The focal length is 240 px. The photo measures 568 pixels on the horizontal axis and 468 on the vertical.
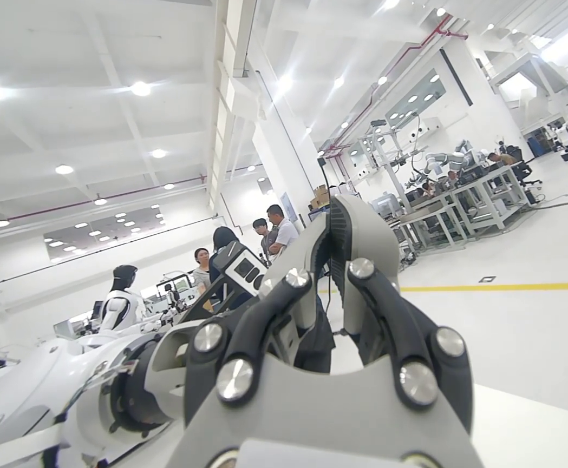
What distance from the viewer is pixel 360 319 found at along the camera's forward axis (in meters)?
0.087

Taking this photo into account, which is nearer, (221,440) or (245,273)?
(221,440)

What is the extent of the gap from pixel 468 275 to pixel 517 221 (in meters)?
1.624

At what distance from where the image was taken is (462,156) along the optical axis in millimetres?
3037

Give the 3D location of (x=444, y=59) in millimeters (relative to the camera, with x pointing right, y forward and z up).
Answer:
(3500, 4352, 3826)

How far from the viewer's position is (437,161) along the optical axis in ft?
10.172

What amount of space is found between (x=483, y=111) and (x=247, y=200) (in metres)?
5.690

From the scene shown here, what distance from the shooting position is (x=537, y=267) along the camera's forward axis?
1.679 meters

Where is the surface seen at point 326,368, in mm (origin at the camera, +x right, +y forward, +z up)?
(28, 155, -82)

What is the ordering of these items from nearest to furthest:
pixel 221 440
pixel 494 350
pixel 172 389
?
pixel 221 440
pixel 172 389
pixel 494 350

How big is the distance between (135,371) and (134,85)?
457.8cm

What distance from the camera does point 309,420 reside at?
0.057m

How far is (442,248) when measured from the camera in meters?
3.358

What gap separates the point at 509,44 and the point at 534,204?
3848 mm

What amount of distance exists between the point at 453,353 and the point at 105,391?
0.220 metres

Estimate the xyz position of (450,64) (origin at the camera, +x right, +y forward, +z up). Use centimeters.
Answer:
(359.5, 429.7, 367.1)

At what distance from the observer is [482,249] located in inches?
100.98

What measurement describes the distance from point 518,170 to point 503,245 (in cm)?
203.1

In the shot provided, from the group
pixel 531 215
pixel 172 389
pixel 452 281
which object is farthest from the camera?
pixel 531 215

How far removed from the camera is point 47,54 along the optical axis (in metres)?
3.098

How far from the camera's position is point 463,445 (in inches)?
1.86

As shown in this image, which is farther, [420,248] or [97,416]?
[420,248]

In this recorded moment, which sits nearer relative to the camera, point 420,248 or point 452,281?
point 452,281
